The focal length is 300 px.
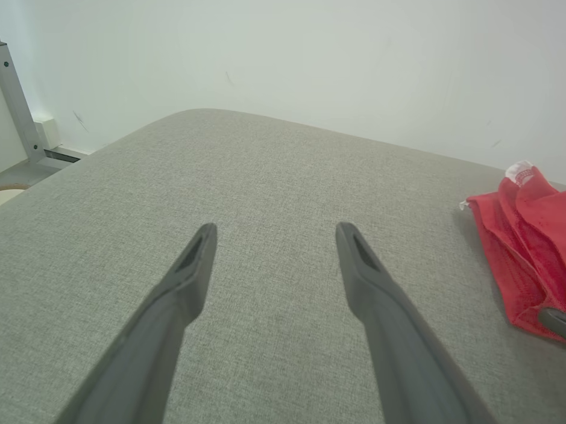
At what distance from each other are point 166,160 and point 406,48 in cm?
49.3

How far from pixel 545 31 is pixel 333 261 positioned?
598mm

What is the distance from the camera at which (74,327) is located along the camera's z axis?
0.18 meters

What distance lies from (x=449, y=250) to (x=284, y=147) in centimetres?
23.0

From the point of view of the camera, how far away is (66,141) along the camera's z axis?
0.84 meters

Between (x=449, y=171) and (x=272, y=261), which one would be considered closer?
(x=272, y=261)

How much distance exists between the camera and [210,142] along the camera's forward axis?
38.7cm

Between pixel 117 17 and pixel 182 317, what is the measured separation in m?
0.81

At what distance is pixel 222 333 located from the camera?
0.606ft

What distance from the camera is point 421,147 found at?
0.64m

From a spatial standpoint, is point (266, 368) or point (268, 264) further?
point (268, 264)

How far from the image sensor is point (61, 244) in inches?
8.94

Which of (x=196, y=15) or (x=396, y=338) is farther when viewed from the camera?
(x=196, y=15)

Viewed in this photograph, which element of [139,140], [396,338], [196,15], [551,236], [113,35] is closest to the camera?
[396,338]

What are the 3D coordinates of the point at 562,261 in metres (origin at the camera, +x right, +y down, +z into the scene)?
(0.197, 0.035, 0.201)

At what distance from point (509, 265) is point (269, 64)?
56.6 centimetres

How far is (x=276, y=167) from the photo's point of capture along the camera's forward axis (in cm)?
34.0

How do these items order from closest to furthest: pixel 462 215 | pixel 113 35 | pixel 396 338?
pixel 396 338, pixel 462 215, pixel 113 35

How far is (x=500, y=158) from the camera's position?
613mm

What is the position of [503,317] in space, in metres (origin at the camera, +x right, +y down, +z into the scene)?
(0.163, 0.078, 0.210)

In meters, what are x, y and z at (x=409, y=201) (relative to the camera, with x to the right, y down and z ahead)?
(0.134, -0.011, 0.311)

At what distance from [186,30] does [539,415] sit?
0.78 meters

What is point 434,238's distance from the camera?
0.876 ft
